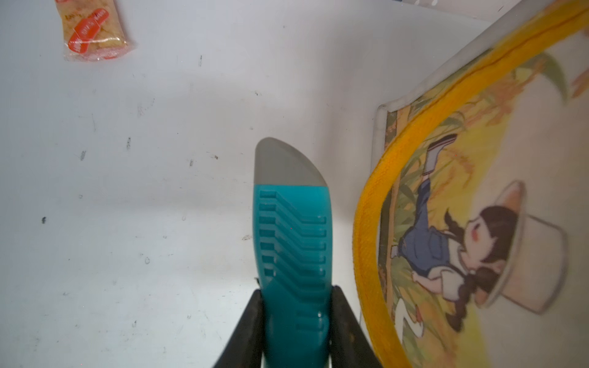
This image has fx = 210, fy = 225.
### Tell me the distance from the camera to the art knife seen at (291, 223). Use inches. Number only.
3.3

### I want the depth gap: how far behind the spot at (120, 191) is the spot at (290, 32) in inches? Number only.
2.9

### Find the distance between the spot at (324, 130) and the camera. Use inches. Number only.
9.8

